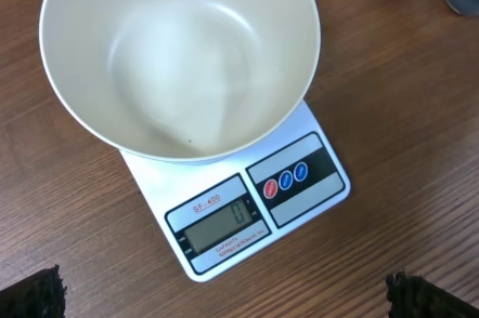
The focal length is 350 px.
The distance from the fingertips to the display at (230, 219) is 181 millimeters.
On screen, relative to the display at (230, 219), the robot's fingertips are lower.
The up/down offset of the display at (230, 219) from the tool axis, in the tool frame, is 86 millimeters down.
